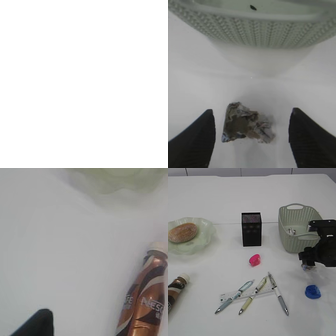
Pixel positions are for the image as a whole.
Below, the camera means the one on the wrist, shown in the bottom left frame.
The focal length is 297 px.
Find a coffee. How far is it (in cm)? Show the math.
Position in the image: (142, 312)
Edge pixels: (127, 292), (164, 302)
Apparent size = √((164 − 127)² + (302 − 292)²) = 38 px
True size ≈ 5.4 cm
Distance = focal length × true size / apparent size = 297 × 5.4 / 38 = 42.2 cm
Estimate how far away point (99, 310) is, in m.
0.45
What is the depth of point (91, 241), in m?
0.49
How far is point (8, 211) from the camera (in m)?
0.50
